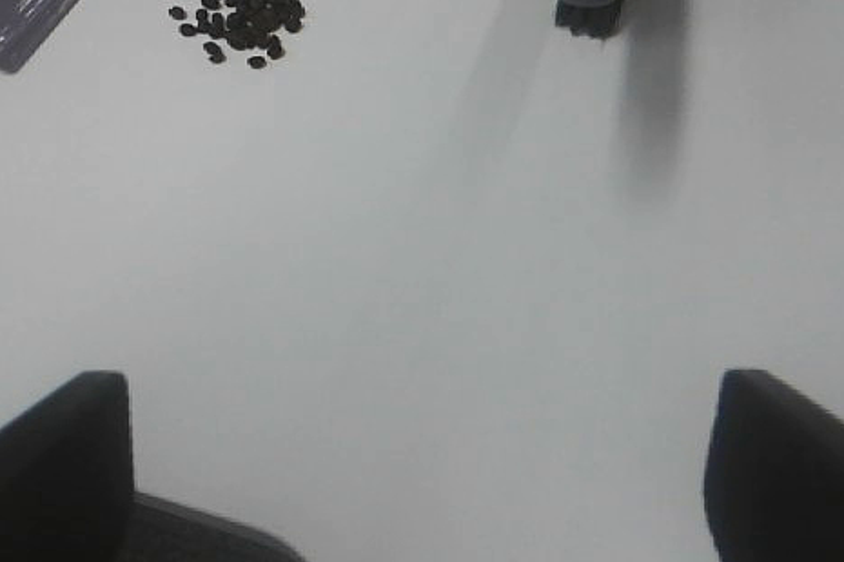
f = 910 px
(1) In this picture, the beans near <242, 20> is left of the gripper or right? Return JSON.
Solution: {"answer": "left"}
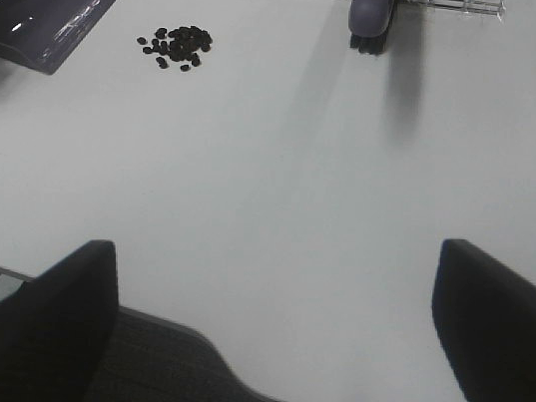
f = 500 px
(2) In this picture, the coffee beans is left of the gripper or right? Return JSON.
Solution: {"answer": "left"}
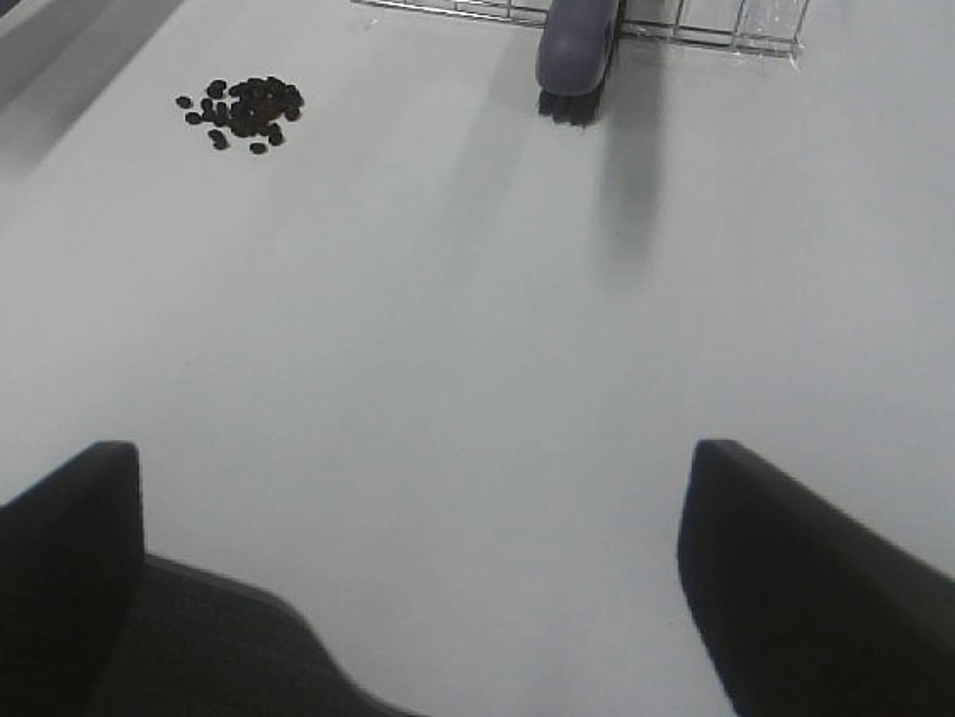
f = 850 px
(3) In this picture, the brush is left of the gripper or right? Return JSON.
Solution: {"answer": "right"}
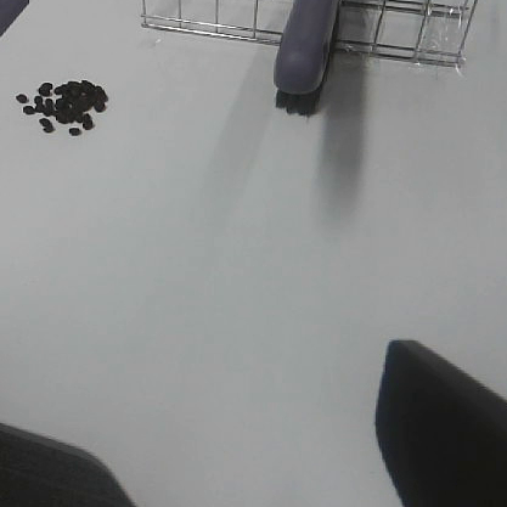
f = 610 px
(4) In this picture, the brush near <313, 28> is left of the gripper or right? Return JSON.
Solution: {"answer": "right"}
